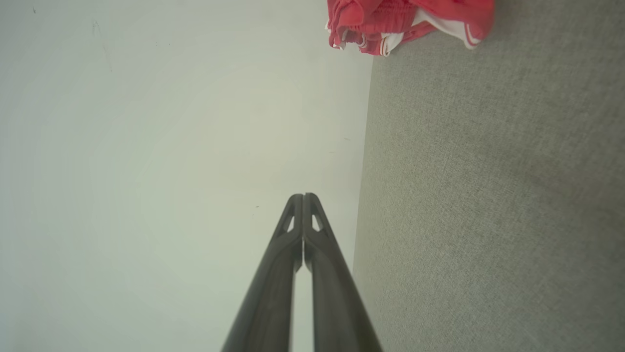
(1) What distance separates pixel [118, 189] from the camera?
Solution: 60.7 cm.
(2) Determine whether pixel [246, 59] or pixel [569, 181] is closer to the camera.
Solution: Looks like pixel [569, 181].
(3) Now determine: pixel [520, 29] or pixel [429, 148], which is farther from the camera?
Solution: Looks like pixel [429, 148].
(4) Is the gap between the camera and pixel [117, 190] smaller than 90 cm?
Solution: Yes
